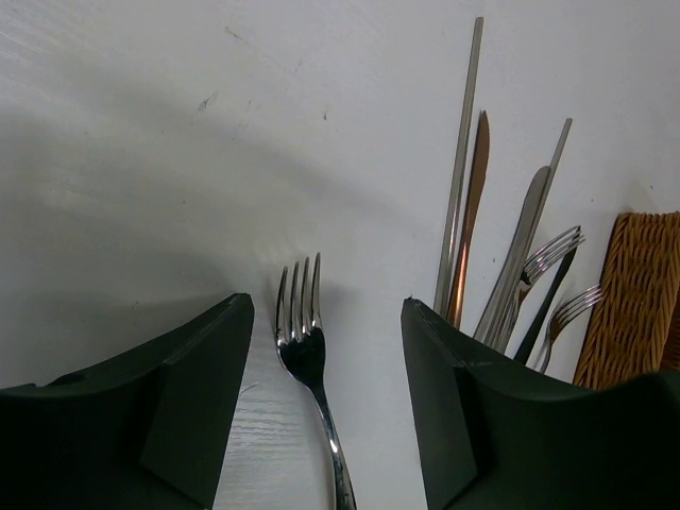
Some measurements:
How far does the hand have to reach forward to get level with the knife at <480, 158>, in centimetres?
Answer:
11.8 centimetres
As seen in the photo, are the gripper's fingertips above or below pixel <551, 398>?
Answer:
above
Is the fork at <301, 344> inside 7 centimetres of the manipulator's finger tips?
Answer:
yes
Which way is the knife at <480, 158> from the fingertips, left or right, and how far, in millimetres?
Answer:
right 87 millimetres
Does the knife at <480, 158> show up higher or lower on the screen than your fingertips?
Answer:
higher
